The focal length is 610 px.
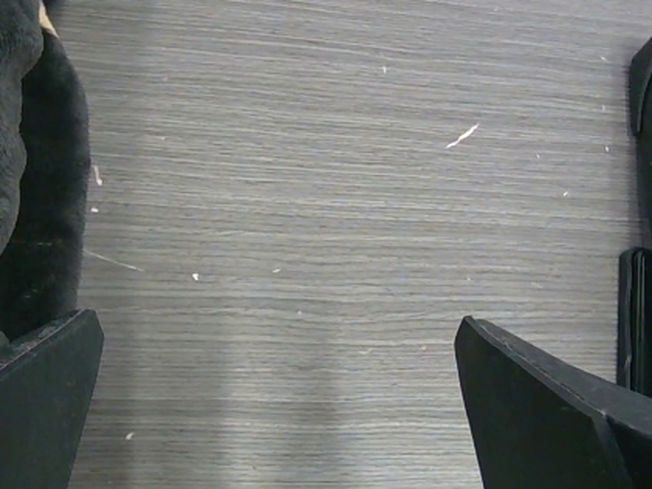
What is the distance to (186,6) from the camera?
32.3 cm

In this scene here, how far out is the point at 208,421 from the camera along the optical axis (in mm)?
245

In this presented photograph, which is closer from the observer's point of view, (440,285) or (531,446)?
(531,446)

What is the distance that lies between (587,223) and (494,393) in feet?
0.737

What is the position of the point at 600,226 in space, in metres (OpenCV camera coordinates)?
(0.141, -0.009, 0.322)

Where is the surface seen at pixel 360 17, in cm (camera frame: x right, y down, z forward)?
(1.9, -12.7, 34.4)

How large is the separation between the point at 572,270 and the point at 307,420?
0.504 feet

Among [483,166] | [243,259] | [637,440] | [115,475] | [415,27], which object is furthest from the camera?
[415,27]

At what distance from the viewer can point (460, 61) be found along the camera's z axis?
347 mm

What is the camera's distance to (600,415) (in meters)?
0.087

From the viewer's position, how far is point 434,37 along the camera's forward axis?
0.350 metres

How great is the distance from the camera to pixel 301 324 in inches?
10.61

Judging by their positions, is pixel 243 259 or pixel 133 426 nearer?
pixel 133 426

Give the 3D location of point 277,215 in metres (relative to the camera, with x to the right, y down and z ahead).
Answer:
(-0.023, -0.013, 0.287)

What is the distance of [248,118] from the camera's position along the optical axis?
30.4 centimetres

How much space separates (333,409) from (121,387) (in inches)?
3.50

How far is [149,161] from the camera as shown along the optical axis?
0.932 feet

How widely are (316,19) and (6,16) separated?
186 millimetres

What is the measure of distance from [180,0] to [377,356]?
0.702ft

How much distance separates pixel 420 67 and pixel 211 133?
124 mm

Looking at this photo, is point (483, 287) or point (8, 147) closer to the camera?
point (8, 147)

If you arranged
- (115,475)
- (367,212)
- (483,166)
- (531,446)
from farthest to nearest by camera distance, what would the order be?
1. (483,166)
2. (367,212)
3. (115,475)
4. (531,446)

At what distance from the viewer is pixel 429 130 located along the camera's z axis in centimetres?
32.4
